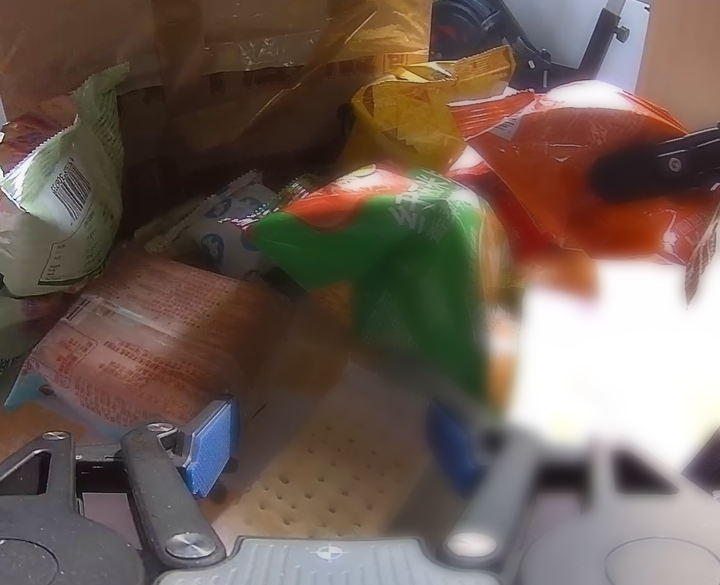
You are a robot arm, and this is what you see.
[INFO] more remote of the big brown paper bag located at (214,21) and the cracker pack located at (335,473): the big brown paper bag
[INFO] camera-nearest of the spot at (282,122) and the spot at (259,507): the spot at (259,507)
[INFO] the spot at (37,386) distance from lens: 18 centimeters
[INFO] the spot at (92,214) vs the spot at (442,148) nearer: the spot at (92,214)
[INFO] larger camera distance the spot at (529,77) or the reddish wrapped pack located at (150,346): the spot at (529,77)
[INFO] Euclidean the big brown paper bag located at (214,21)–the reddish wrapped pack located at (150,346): 19 centimeters
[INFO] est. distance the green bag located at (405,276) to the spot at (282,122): 18 centimeters
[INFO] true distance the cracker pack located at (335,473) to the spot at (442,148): 20 centimeters
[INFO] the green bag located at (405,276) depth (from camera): 18 centimeters
